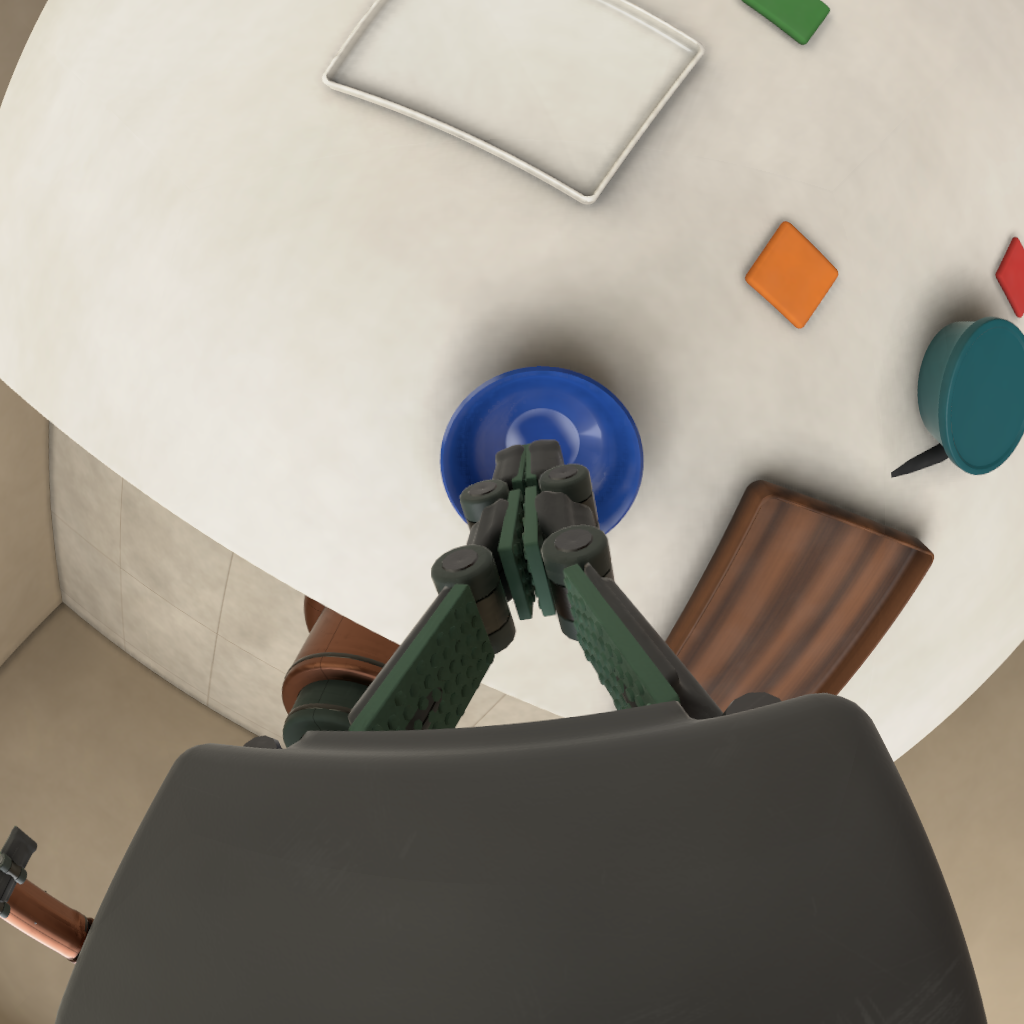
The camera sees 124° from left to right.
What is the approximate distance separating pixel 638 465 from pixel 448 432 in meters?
0.102

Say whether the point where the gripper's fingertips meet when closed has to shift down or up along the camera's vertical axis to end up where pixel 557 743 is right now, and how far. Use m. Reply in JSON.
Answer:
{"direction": "down", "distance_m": 0.033}

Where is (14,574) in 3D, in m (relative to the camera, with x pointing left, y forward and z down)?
(2.021, 1.151, 0.254)

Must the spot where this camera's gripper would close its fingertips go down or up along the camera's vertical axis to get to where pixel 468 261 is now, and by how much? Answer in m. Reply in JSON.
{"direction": "up", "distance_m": 0.135}

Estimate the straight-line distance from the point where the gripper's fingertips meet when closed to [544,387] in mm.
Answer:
112

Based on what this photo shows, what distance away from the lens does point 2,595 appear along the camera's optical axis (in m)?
1.091

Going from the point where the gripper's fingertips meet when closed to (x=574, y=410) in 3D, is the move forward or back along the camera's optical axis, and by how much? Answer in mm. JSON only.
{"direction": "forward", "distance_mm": 100}

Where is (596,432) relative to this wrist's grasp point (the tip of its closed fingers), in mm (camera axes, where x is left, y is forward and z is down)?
(-42, 104, -39)

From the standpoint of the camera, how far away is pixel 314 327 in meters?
0.264

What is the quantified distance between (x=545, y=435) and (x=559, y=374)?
0.196ft

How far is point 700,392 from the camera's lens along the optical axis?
26.9cm

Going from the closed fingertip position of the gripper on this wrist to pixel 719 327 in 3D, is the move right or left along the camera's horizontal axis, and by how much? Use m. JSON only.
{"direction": "right", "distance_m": 0.116}

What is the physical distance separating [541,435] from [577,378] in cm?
6.1

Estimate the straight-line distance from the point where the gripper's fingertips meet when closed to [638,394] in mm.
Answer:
139

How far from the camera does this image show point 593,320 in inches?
10.03

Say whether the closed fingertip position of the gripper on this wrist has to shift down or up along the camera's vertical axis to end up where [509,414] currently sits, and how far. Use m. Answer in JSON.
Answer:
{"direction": "up", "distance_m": 0.050}

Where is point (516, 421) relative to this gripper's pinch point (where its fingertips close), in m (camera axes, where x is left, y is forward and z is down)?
(0.005, 0.110, -0.047)

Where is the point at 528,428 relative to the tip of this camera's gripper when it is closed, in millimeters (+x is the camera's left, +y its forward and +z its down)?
(-2, 111, -43)

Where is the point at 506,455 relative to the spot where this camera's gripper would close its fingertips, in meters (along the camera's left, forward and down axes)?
(0.010, 0.002, -0.013)

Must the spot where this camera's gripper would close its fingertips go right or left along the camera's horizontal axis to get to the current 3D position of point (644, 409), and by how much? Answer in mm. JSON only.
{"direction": "right", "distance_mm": 73}
